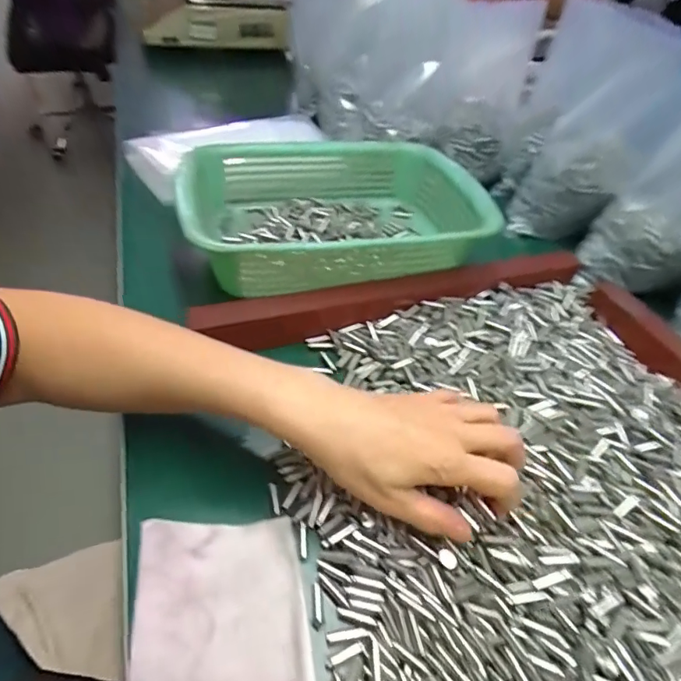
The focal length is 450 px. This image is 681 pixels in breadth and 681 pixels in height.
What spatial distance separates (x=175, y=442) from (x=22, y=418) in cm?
16.8

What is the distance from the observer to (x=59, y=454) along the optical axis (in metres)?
0.402

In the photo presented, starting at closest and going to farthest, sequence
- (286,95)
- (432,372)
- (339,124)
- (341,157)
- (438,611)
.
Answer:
(438,611), (432,372), (341,157), (339,124), (286,95)

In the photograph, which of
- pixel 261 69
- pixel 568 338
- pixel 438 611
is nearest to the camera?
pixel 438 611

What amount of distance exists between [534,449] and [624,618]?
0.104 metres

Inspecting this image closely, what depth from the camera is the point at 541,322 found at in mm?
421

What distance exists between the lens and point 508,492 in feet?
0.803

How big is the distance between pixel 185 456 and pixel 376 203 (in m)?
0.393

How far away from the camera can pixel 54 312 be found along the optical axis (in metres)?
0.274

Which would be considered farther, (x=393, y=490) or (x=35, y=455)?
(x=35, y=455)

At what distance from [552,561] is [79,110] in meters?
2.212

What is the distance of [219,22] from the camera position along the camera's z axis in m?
0.871

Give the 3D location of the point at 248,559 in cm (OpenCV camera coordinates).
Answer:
(-5.4, 12.9, 26.6)

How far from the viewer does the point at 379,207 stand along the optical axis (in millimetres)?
565

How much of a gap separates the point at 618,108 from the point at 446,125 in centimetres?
19.2

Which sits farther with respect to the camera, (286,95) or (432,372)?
(286,95)

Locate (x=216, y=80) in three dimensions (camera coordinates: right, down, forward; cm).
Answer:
(-28.3, -59.1, 102.8)

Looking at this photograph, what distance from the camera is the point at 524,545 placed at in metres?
0.276

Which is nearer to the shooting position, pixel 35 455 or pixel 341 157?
pixel 35 455

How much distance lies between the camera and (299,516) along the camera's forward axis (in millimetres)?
285

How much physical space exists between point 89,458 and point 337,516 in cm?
26.0

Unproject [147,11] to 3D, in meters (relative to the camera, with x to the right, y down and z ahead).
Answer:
(-0.524, -0.895, 1.229)

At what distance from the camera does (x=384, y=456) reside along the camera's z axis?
0.802 ft
